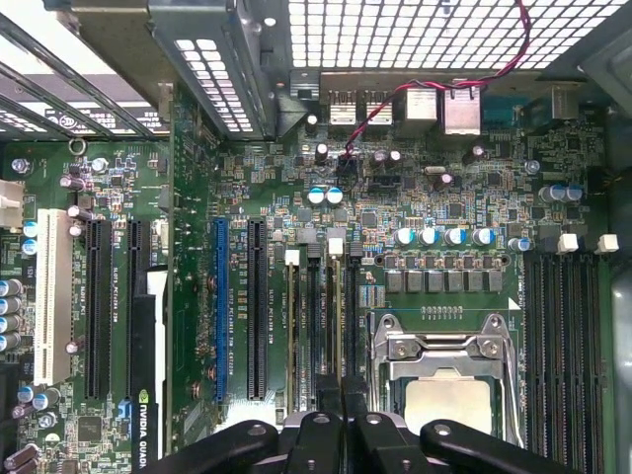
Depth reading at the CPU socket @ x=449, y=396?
0.195 m

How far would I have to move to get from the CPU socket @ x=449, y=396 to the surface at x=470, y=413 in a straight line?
0.013 m

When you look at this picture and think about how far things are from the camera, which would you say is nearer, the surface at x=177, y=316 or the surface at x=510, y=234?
The surface at x=177, y=316

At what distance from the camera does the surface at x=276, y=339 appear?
0.202 m

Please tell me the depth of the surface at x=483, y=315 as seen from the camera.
0.204 m

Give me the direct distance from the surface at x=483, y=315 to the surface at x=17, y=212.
0.246 m

